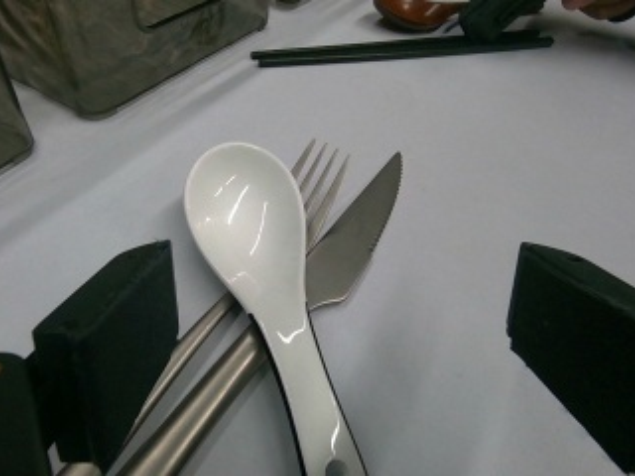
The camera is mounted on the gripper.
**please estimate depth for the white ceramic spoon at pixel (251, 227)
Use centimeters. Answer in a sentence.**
The z-distance from the camera to the white ceramic spoon at pixel (251, 227) is 15.1 centimeters.

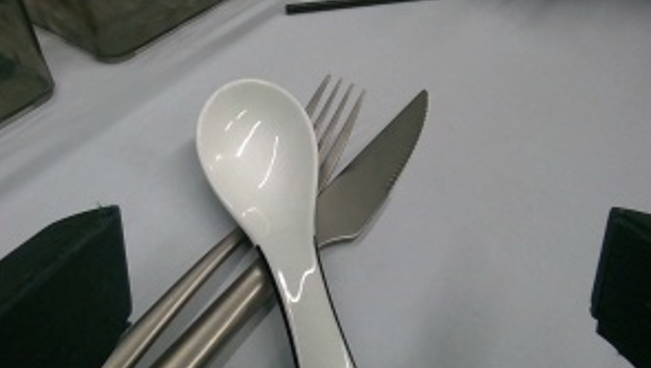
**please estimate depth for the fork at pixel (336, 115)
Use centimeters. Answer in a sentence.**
The z-distance from the camera to the fork at pixel (336, 115) is 21.1 centimeters.

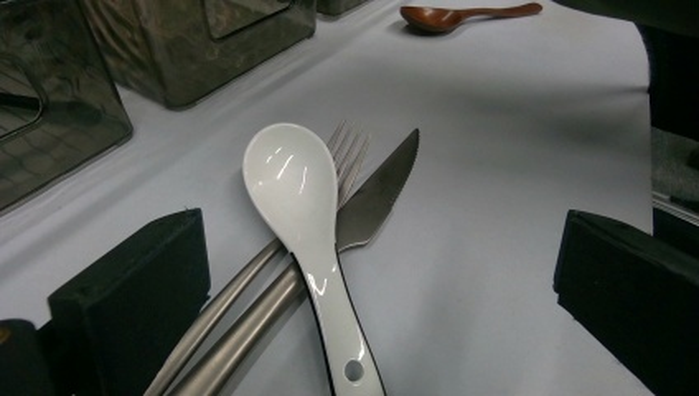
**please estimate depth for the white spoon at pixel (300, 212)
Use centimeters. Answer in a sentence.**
The z-distance from the camera to the white spoon at pixel (300, 212) is 15.5 centimeters.

